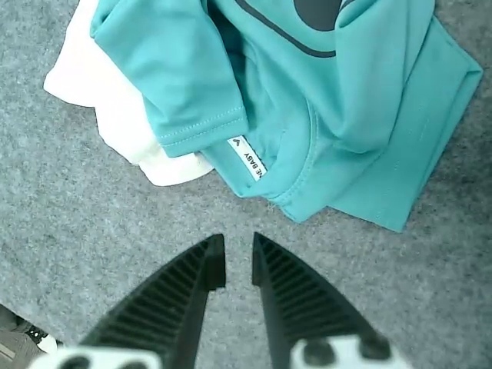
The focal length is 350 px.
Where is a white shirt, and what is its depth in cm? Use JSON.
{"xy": [100, 92], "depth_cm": 22.8}
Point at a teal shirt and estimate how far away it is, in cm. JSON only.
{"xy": [346, 116], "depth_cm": 19.7}
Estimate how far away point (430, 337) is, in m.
0.225
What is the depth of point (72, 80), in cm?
24.9
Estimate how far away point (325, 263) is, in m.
0.238
